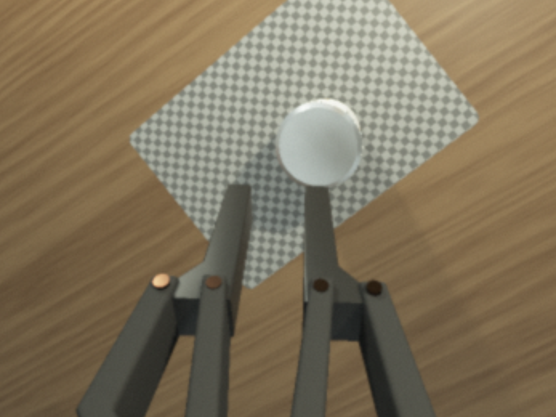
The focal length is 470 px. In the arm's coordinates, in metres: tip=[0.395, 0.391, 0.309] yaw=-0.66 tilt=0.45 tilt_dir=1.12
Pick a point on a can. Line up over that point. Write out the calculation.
Can: at (319, 143)
Where the gripper would land: (318, 140)
Offset right in the image ~ 0.000 m
Offset up in the image ~ -0.002 m
Image right, in the arm's axes = (cos(yaw), sin(yaw)) = (cos(-0.66), sin(-0.66)) = (0.790, -0.613)
Image up, in the arm's axes = (-sin(yaw), cos(yaw)) = (0.613, 0.790)
Move = offset right * image right + offset up * image up = 0.000 * (0.790, -0.613) + (-0.002) * (0.613, 0.790) = (-0.001, -0.002) m
Target = tip + move = (0.395, 0.391) + (-0.001, -0.002) = (0.394, 0.389) m
Distance to move = sqrt((-0.001)**2 + (-0.002)**2) = 0.002 m
Lined up before the move (within 0.02 m)? 0.002 < 0.02, so yes
